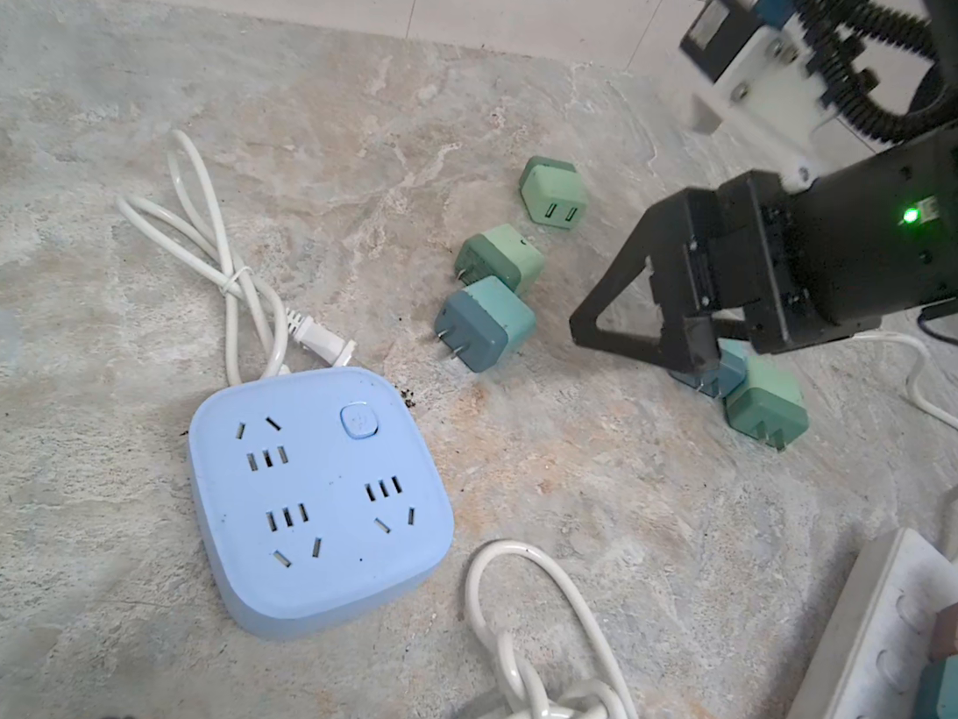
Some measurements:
If the wrist camera were rolled a half turn about its viewing axis before the shot, which side of the white power strip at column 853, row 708 would the teal plug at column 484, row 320 appear on, right or left? Right.
From the camera's viewpoint, on which side of the white power strip is the teal plug located: right or left? Left.
Scanned at equal distance, which of the teal plug or the blue cube socket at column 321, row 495 would fill fewer pixels of a time-of-flight sensor's image? The teal plug.
In a top-to-bottom list of what's in the photo, would the white power strip be placed after the blue cube socket? Yes.
Would the test x > width / 2 evaluate to true for the blue cube socket? No.
Claim one says the teal plug is the smaller object; claim two says the blue cube socket is the smaller object. Which is right, claim one or claim two? Claim one.
